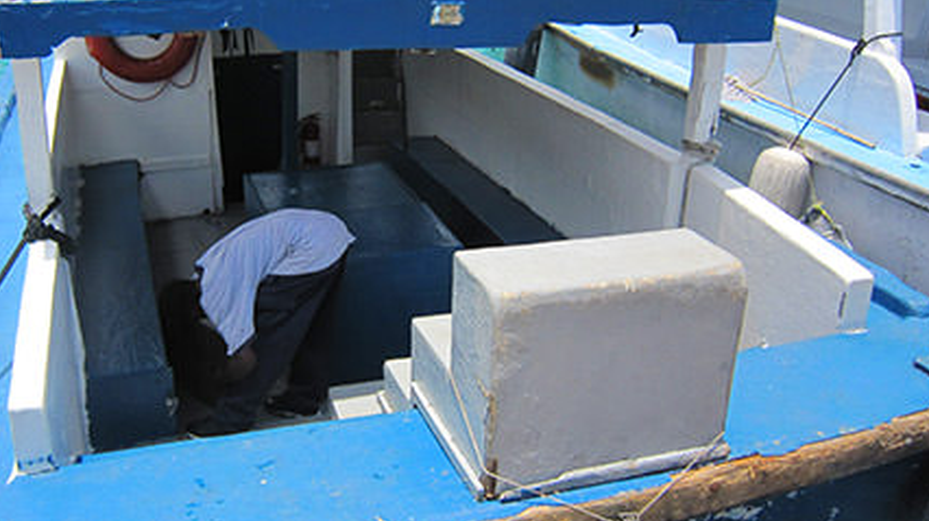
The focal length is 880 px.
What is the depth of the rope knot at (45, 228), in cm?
315.6
